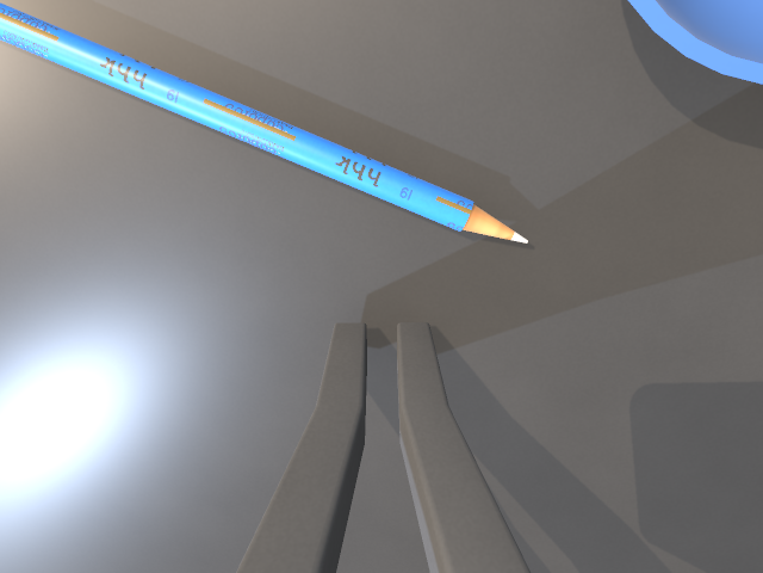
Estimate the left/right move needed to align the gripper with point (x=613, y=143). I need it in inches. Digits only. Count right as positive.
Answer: 2.0
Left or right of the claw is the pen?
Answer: left
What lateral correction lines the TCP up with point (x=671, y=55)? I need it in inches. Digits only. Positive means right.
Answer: 2.3
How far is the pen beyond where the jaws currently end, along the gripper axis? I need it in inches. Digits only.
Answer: 0.4
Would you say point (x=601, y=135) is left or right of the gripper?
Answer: right
